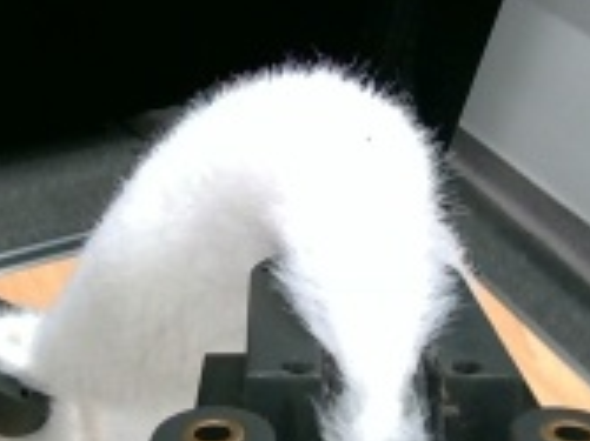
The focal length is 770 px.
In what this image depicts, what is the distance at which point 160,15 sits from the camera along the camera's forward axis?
5.148ft

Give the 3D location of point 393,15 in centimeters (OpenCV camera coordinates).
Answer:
(17.9, -37.0, 141.8)

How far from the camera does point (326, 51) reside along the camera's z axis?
6.054 ft

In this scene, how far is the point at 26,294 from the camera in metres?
0.504

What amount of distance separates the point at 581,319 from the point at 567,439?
1.498 metres

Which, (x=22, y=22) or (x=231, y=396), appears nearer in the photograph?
(x=231, y=396)

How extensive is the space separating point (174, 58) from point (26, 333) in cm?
147.7

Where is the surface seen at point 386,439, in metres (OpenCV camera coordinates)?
(0.010, 0.024, 0.083)

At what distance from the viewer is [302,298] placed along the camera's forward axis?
9.7cm

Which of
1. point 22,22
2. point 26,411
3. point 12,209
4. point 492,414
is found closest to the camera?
point 492,414

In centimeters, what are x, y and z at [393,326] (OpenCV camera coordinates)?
(1.2, 1.3, 9.2)

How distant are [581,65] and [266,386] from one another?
157.8 centimetres

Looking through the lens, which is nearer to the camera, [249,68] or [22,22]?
[22,22]

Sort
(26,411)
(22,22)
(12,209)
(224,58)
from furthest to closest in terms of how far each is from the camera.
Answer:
(224,58) > (12,209) > (22,22) > (26,411)

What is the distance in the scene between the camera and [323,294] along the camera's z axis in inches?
3.74

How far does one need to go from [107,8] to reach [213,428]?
1.534m

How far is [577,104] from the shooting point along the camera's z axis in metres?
1.549

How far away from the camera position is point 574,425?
0.071 m

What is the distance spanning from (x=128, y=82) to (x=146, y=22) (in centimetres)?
14.2

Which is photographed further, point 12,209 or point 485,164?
point 485,164

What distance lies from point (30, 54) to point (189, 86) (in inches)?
14.38

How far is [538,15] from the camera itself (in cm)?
158.1

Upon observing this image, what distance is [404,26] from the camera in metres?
1.433
